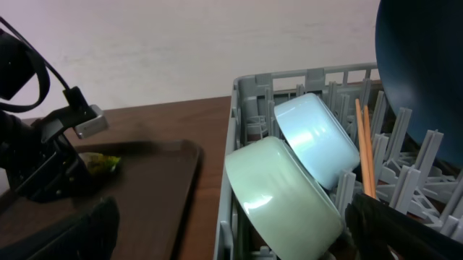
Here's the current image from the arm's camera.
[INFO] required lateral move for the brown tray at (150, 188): left
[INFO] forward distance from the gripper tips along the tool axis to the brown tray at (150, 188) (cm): 20.9
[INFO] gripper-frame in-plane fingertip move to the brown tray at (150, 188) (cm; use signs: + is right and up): (-12.0, -15.7)
